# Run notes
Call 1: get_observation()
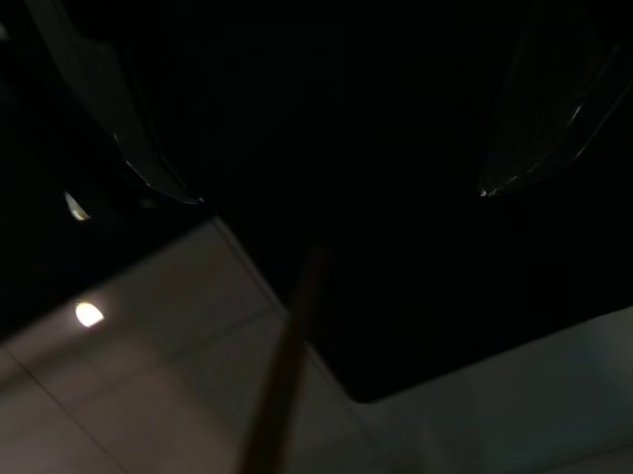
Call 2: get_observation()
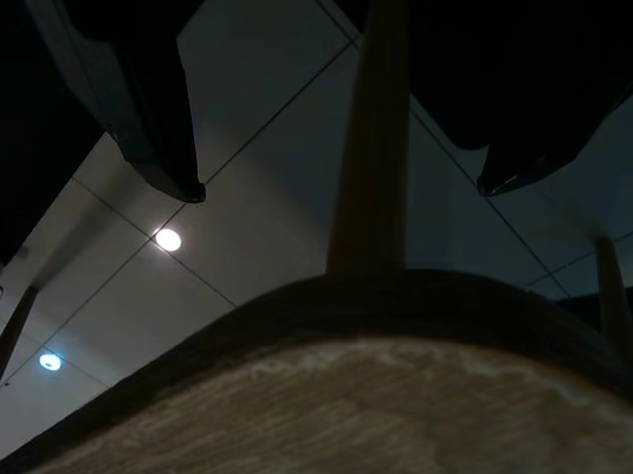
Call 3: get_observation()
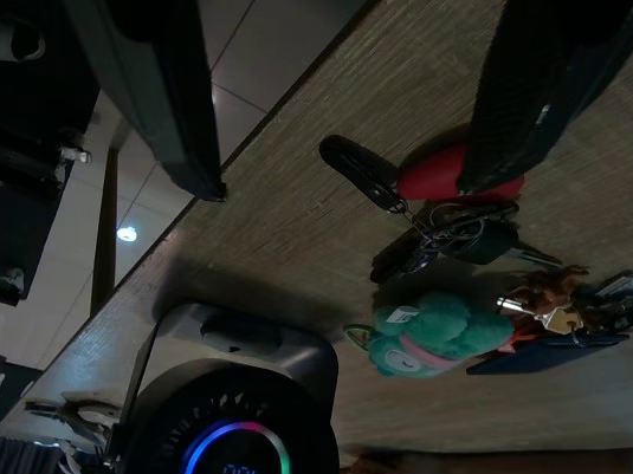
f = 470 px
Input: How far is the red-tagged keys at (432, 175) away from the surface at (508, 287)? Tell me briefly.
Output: About 12.7 centimeters apart.
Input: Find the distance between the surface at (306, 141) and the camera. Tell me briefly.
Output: Maybe 19.5 centimeters.
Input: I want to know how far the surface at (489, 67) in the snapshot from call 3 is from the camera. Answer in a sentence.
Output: It's 9.3 centimeters away.
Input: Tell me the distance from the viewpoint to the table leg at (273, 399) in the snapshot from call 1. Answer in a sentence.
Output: Its depth is about 56.4 centimeters.
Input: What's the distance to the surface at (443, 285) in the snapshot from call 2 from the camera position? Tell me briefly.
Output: Depth: 6.0 centimeters.
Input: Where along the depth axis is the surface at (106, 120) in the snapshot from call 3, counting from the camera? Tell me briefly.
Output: Close to 118.7 centimeters.
